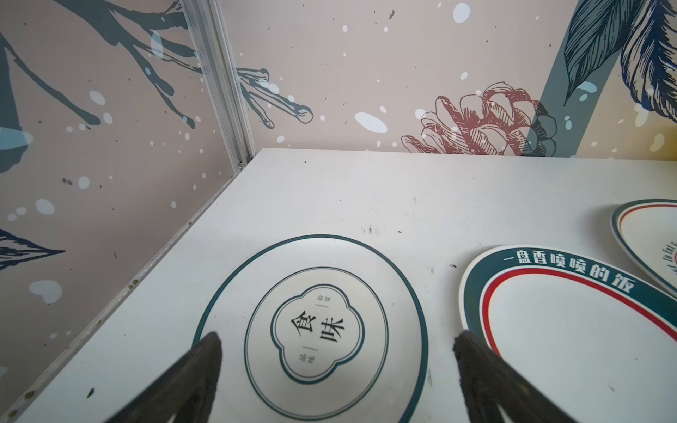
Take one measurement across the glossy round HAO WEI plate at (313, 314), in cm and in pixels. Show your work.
True span ≈ 18.1 cm
Edge pixels: (197, 328), (425, 328)
Span in pixels = 425 - 197 = 228 px
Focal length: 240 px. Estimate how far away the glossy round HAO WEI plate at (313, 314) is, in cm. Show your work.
Depth = focal length * true span / span in pixels = 240 * 18.1 / 228 = 19.1 cm
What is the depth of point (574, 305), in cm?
20.7
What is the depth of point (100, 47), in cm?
26.3
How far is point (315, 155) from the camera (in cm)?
46.1
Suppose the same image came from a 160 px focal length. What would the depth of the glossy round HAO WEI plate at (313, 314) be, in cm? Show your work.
Depth = focal length * true span / span in pixels = 160 * 18.1 / 228 = 12.7 cm
